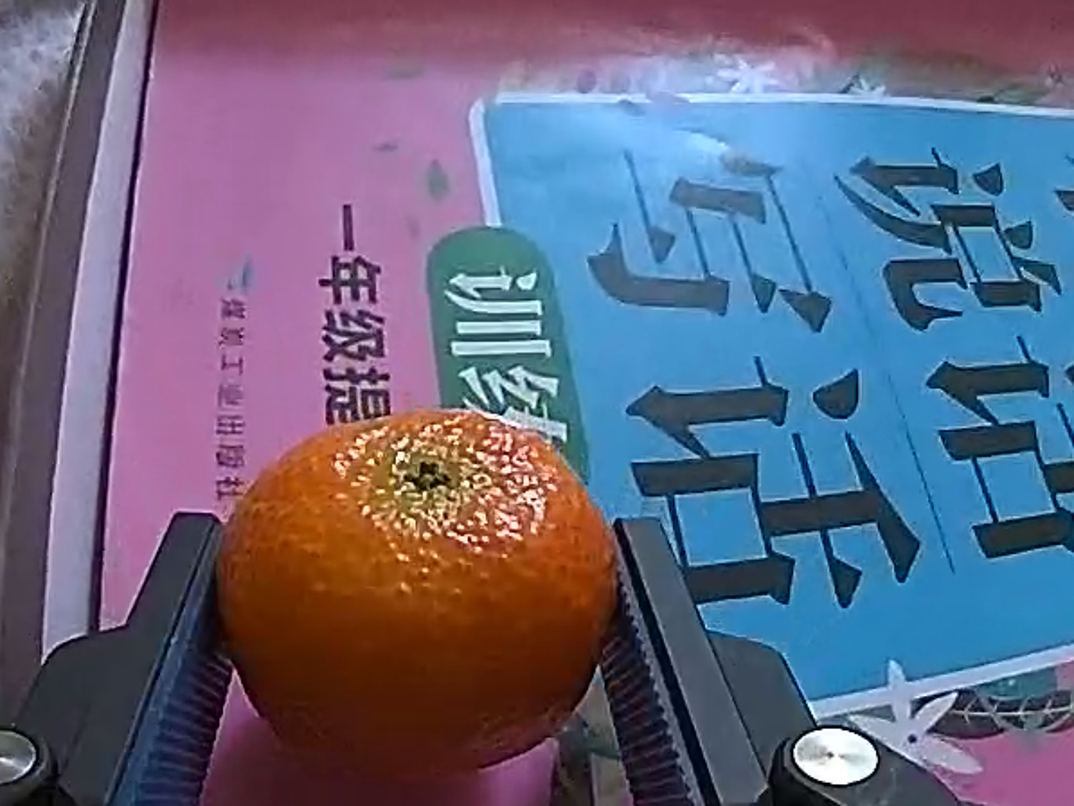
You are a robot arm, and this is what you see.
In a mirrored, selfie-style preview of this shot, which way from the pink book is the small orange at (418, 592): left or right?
right
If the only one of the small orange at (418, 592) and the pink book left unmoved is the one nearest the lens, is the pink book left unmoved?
no
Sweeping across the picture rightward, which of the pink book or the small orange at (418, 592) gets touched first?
the small orange
